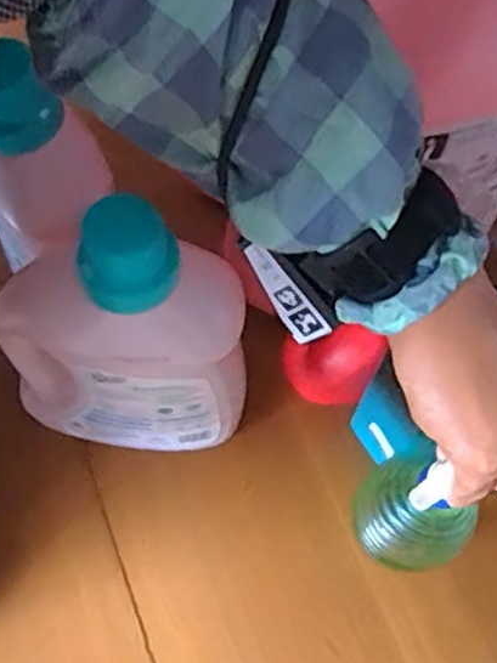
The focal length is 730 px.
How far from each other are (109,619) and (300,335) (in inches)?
11.69

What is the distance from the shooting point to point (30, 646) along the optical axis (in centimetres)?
53.5

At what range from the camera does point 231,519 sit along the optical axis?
0.581 meters

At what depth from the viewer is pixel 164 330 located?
459 millimetres

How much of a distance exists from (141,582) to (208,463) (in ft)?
0.359

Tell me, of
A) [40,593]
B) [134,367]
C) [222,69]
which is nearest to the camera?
[222,69]

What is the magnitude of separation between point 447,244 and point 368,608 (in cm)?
33.4

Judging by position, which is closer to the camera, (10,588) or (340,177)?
(340,177)

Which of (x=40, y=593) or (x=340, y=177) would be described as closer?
(x=340, y=177)

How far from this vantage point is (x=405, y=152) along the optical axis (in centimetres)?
31.9

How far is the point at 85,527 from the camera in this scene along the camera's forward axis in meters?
0.582

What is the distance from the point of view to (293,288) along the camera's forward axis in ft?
1.263

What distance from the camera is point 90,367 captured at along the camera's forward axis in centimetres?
46.4

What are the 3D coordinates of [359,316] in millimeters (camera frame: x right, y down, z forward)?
(53, -6, 363)

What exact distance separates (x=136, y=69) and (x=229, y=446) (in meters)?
0.366

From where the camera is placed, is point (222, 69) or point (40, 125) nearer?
point (222, 69)

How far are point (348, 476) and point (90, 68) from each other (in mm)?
403

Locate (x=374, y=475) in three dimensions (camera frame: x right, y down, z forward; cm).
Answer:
(9.3, 10.8, 54.2)

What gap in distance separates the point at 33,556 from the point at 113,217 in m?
0.327

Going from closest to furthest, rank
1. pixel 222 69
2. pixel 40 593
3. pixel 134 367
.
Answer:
1. pixel 222 69
2. pixel 134 367
3. pixel 40 593

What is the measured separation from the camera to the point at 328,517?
0.587 m

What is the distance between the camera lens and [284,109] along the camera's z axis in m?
0.306

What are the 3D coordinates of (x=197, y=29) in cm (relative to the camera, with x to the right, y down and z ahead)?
(-2.0, -11.4, 28.9)
